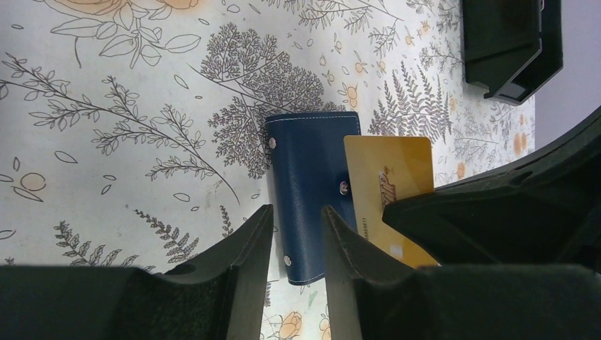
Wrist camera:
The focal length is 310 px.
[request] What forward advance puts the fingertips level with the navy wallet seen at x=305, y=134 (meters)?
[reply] Still 0.057 meters.
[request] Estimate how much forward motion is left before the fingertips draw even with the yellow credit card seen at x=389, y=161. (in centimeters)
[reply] Around 3.4 centimeters forward.
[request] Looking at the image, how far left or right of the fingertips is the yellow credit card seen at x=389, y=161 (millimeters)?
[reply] 51 millimeters to the right to line up with the yellow credit card seen at x=389, y=161.
